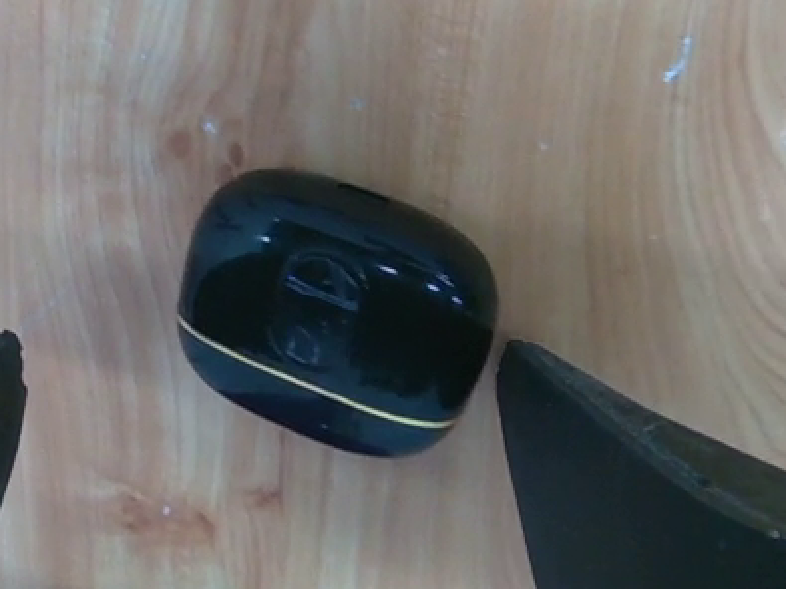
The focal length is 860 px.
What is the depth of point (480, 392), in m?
0.16
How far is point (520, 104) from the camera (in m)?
0.14
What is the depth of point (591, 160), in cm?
13.5
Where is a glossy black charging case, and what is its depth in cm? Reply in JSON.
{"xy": [339, 305], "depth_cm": 13.5}
